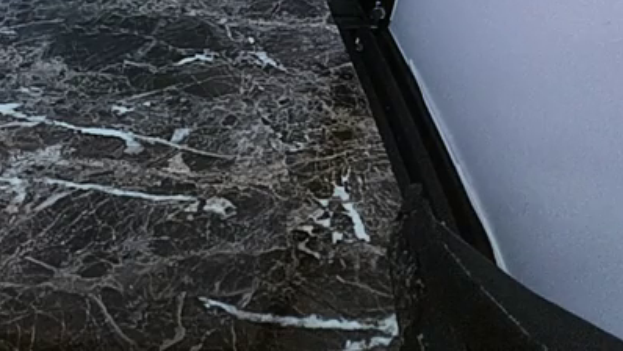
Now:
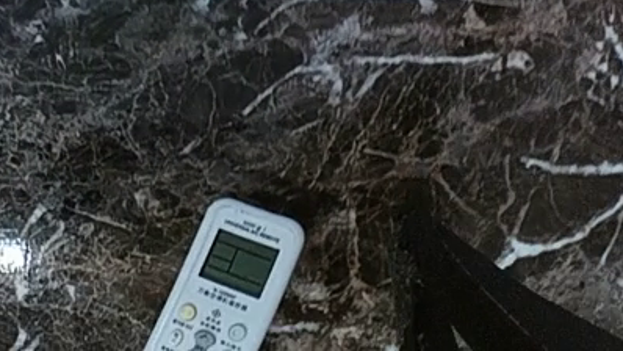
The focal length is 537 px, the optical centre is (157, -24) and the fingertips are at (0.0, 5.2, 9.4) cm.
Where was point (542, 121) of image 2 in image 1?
[234, 265]
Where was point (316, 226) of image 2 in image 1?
out of view
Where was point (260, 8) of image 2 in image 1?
out of view
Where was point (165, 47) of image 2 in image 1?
out of view
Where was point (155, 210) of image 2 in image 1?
out of view
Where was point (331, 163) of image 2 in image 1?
out of view
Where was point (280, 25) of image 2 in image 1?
out of view
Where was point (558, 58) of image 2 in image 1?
[267, 209]
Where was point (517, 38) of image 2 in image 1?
[222, 186]
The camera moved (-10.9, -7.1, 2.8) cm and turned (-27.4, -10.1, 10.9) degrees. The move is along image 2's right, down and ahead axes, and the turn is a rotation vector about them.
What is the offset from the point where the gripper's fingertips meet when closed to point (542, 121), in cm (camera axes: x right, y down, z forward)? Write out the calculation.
In image 1: (234, 265)
Lens distortion: too large to triangulate
Depth by eye ≈ 22.8 cm
Right of the camera ≈ 20.5 cm
Down from the camera ≈ 7.7 cm
Offset = (right, down, depth) - fingertips = (20.5, 7.7, 22.8) - (0.0, 5.2, 9.4) = (20.5, 2.5, 13.4) cm
Between the fingers? no
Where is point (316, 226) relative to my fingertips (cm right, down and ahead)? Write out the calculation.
In image 1: out of view, so can't triangulate
Depth by eye ≈ 24.0 cm
Right of the camera ≈ 7.9 cm
Down from the camera ≈ 12.4 cm
Offset = (right, down, depth) - fingertips = (7.9, 12.4, 24.0) - (0.0, 5.2, 9.4) = (7.9, 7.2, 14.6) cm
Between the fingers? no
